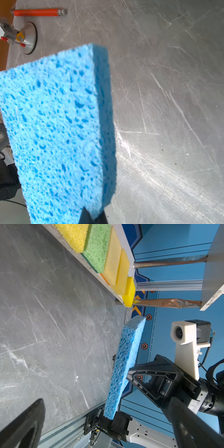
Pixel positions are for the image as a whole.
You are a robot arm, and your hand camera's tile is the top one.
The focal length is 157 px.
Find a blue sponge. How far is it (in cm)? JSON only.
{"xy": [54, 144], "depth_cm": 8.8}
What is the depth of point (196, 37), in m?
0.209
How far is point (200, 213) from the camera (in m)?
0.221
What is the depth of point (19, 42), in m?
0.369
